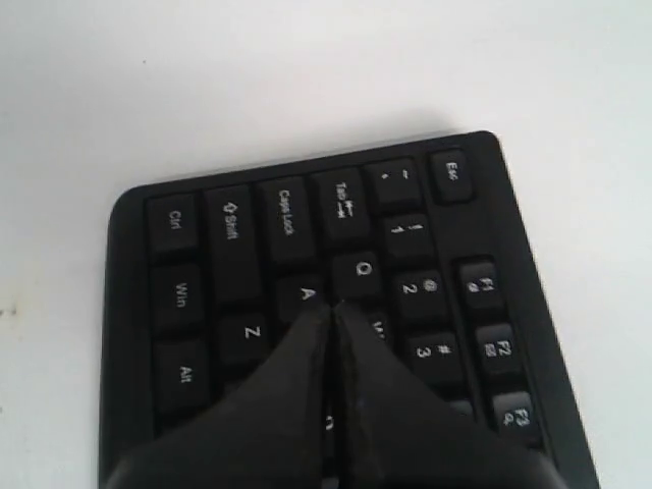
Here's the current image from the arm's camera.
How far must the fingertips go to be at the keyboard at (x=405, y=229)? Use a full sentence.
The straight-line distance between the gripper tips and the keyboard at (x=405, y=229) is 5.9 centimeters.
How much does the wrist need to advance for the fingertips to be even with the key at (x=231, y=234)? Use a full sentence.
In the pointing direction, the distance still to close between the jaws and the key at (x=231, y=234) is 5.3 centimeters.
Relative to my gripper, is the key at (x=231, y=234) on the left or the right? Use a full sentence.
To center on the key at (x=231, y=234), the arm must translate left.
